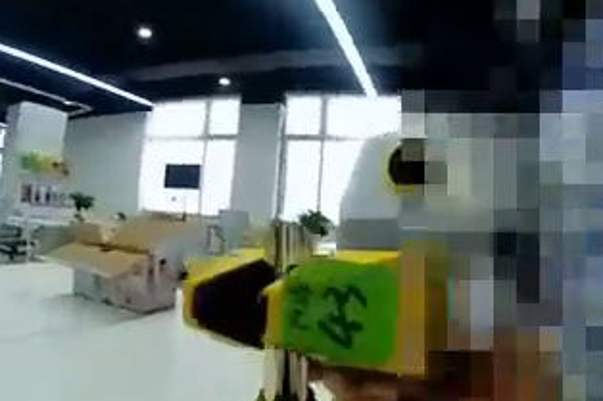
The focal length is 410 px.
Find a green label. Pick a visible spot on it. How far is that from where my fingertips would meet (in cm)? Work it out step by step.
Where the fingertips would meet: at (275, 374), depth ≈ 12.4 cm
Green label: at (340, 306), depth ≈ 7.7 cm
Ahead = object depth − fingertip depth = 7.7 − 12.4 = -4.7 cm
Right of the fingertips ≈ 1.4 cm
Down from the fingertips ≈ -3.3 cm
Straight-line distance = √(ahead² + right² + down²) = √((-4.7)² + 1.4² + (-3.3)²) = 5.9 cm
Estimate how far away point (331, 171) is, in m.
5.04
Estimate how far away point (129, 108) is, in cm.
597.6
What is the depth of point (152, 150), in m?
5.87
